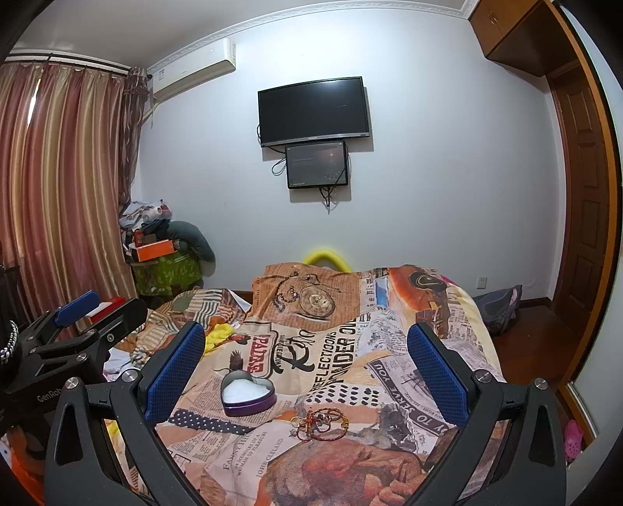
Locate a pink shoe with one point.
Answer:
[572,438]

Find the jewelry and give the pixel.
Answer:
[321, 423]

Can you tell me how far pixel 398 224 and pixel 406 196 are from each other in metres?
0.20

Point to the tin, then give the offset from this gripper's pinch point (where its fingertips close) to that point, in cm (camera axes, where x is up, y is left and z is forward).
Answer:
(248, 393), offset (-20.8, 10.0, 24.7)

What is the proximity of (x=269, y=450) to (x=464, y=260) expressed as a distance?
1.73m

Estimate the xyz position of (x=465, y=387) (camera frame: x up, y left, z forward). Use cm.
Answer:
(-4.5, -5.7, 6.1)

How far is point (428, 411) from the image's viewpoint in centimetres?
27.9

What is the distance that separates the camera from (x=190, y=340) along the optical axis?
0.318 ft

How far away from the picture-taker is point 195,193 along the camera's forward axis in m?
1.79

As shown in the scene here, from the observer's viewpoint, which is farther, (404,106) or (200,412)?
(404,106)

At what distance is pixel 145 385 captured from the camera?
62mm

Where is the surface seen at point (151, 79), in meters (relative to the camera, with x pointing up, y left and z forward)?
(1.810, 1.551, 1.563)

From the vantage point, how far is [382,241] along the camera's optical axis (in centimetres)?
157.1

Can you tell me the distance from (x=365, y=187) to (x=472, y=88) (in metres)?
1.20

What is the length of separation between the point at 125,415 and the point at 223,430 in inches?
14.05

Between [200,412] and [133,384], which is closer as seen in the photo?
[133,384]

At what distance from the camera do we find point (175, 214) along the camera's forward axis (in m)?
1.89

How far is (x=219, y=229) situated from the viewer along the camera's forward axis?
5.987ft

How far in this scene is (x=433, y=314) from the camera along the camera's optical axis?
2.224 ft

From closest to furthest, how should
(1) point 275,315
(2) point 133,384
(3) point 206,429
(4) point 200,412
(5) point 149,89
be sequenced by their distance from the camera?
(2) point 133,384
(3) point 206,429
(4) point 200,412
(1) point 275,315
(5) point 149,89
